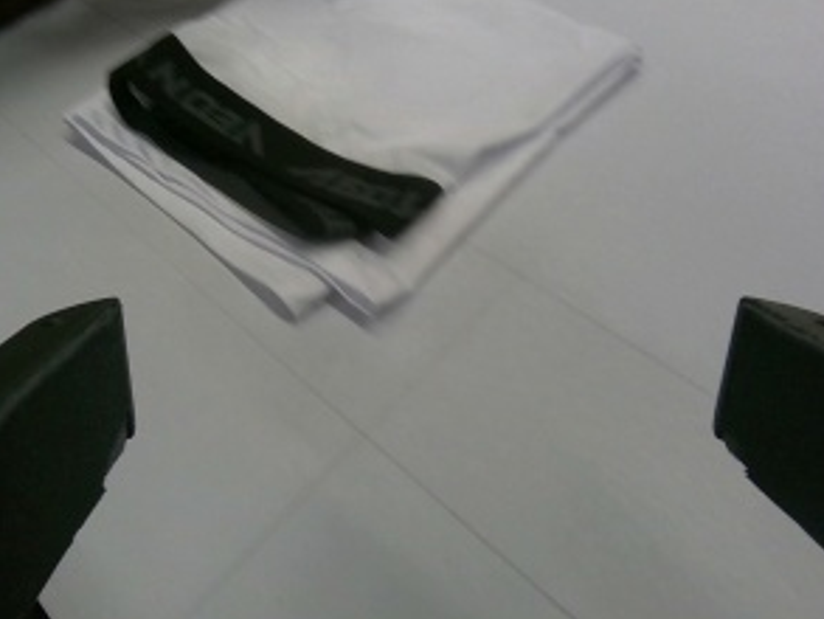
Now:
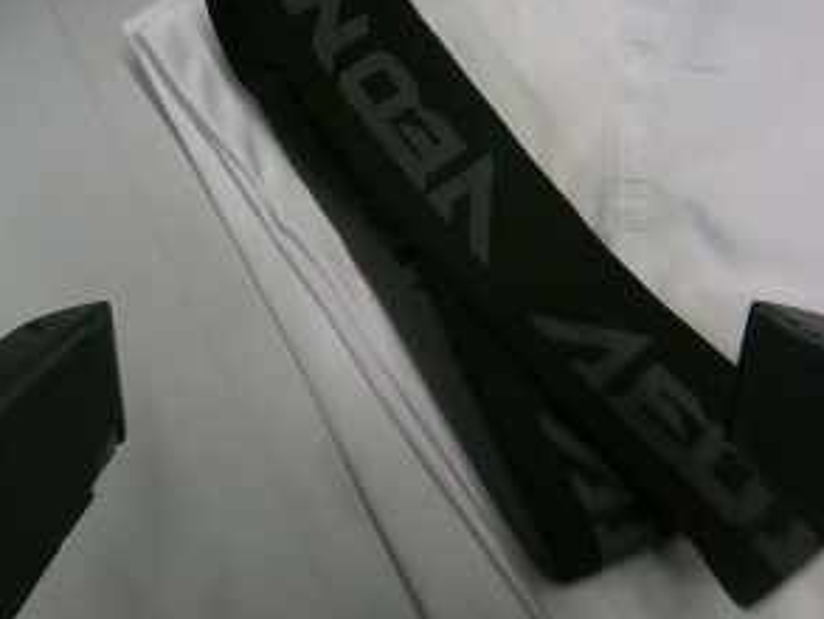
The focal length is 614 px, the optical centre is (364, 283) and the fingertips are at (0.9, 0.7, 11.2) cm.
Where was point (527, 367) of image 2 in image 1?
[288, 184]
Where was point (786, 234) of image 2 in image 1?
[395, 124]
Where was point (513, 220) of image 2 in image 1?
[272, 141]
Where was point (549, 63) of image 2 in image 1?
[279, 87]
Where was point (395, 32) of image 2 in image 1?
[201, 82]
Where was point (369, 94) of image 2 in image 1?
[195, 106]
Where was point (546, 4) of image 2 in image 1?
[273, 66]
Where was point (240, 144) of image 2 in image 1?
[138, 151]
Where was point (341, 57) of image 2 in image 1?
[179, 94]
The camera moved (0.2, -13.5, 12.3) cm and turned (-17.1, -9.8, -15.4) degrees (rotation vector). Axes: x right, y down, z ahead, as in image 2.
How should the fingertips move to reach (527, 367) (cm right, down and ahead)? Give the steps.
In image 1: (288, 184)
Lens distortion: small
Without the rotation = (288, 184) rotated by (17.1, 9.8, 15.4) degrees = (449, -22)
Parallax in y = -22 - 367 = -389 px
Pixels from centre = -22 - 283 = -305 px
Depth = (focal length × move down - pixels from centre × move ahead) / parallax = (614 × (-13.5) - (-305) × 12.3) / (-389) = (-8289 - (-3751.5)) / (-389) = -4537.5 / (-389) = 11.7 cm
Right of the camera = (x - centre x) × depth / focal length = (527 - 364) × 11.7 / 614 = 3.1 cm
Down from the camera = (y - centre y) × depth / focal length = (367 - 283) × 11.7 / 614 = 1.6 cm
Offset = (right, down, depth) - fingertips = (3.1, 1.6, 11.7) - (0.9, 0.7, 11.2) = (2.2, 0.9, 0.5) cm
Would closing now pinch that exact spot? maybe
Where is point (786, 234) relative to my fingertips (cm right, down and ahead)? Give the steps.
In image 1: (395, 124)
Lens distortion: small
Without the rotation = (395, 124) rotated by (17.1, 9.8, 15.4) degrees = (590, -69)
Parallax in y = -69 - 234 = -303 px
Pixels from centre = -69 - 283 = -352 px
Depth = (focal length × move down - pixels from centre × move ahead) / parallax = (614 × (-13.5) - (-352) × 12.3) / (-303) = (-8289 - (-4329.6)) / (-303) = -3959.4 / (-303) = 13.1 cm
Right of the camera = (x - centre x) × depth / focal length = (786 - 364) × 13.1 / 614 = 9.0 cm
Down from the camera = (y - centre y) × depth / focal length = (234 - 283) × 13.1 / 614 = -1.0 cm
Offset = (right, down, depth) - fingertips = (9.0, -1.0, 13.1) - (0.9, 0.7, 11.2) = (8.1, -1.7, 1.9) cm
Would closing now pinch that exact spot? no
